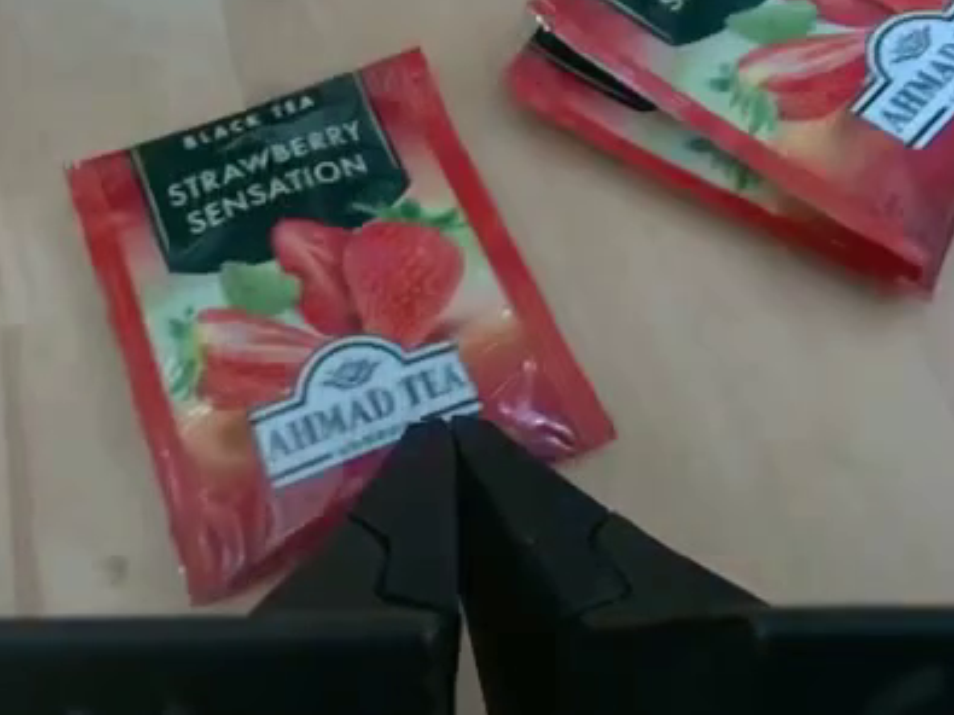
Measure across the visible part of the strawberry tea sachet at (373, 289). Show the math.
Physical size ≈ 6.3 cm
Edge pixels: (131, 387), (508, 236)
Apparent size = sqrt((508 - 131)^2 + (387 - 236)^2) = 406 px
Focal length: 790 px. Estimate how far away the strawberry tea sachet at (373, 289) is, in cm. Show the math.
Distance = focal length * physical size / apparent size = 790 * 6.3 / 406 = 12.3 cm
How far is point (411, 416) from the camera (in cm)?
11.3
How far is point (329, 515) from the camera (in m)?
0.11
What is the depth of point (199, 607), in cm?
10.9
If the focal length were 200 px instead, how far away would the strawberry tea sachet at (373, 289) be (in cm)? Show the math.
Distance = focal length * physical size / apparent size = 200 * 6.3 / 406 = 3.1 cm
